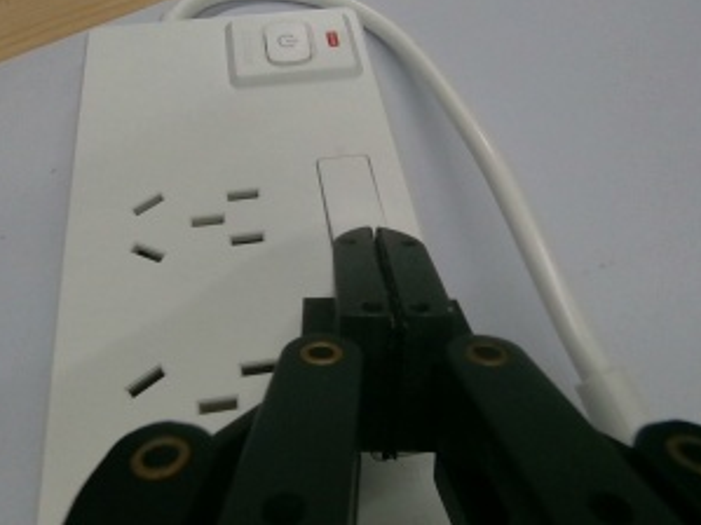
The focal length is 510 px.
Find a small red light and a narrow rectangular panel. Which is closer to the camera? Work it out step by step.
Small red light: pixel (331, 41), depth ≈ 15.3 cm
Narrow rectangular panel: pixel (348, 183), depth ≈ 13.0 cm
Compare the depths: 13.0 < 15.3
Answer: narrow rectangular panel
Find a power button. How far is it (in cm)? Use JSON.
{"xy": [291, 43], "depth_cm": 15.1}
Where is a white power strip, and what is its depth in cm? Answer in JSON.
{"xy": [177, 268], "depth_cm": 11.6}
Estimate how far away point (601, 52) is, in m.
0.195
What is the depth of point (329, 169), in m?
0.131
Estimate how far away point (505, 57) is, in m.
0.192
